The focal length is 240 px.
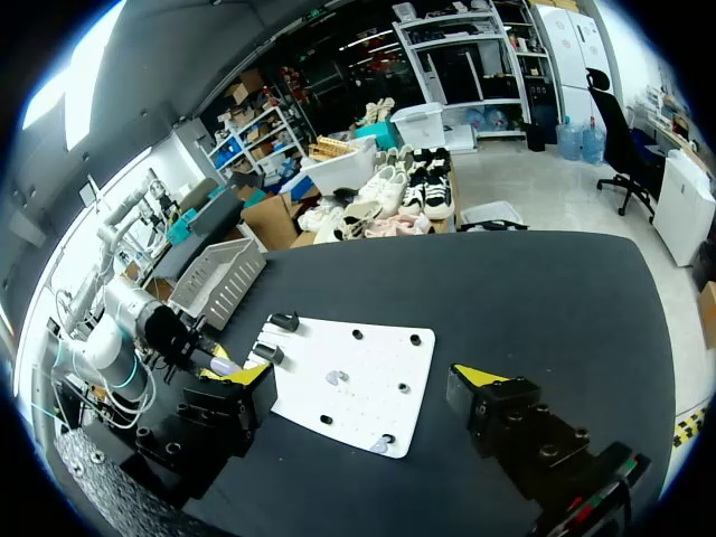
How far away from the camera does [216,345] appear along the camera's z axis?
0.297 meters

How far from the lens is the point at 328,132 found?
3.310m

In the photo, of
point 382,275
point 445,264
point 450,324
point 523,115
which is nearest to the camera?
point 450,324

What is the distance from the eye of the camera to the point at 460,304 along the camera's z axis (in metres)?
0.292

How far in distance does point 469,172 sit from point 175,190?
4908 mm

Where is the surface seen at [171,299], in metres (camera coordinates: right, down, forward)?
(-0.634, 0.061, 0.593)

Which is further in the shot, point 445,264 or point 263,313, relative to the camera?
point 263,313

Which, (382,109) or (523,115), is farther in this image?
(523,115)

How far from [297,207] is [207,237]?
857 millimetres

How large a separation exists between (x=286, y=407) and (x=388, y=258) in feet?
0.951

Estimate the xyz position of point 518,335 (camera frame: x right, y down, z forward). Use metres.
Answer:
(0.184, 0.064, 0.231)

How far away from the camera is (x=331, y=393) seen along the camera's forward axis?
0.273 meters

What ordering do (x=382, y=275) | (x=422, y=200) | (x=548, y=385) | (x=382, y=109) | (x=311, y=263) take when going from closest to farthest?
(x=548, y=385), (x=382, y=275), (x=311, y=263), (x=422, y=200), (x=382, y=109)

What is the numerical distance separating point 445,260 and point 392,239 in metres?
0.122

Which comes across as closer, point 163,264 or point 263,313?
point 263,313

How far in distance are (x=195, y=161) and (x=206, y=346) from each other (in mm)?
5189

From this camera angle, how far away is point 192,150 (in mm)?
3409

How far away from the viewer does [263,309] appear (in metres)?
0.457

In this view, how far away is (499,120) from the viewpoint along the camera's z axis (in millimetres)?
1940

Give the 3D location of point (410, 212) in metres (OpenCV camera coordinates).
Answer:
(0.174, -0.255, 0.835)

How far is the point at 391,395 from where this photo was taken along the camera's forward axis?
0.800ft

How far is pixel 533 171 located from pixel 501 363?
7.487 feet

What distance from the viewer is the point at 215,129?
349.3 centimetres
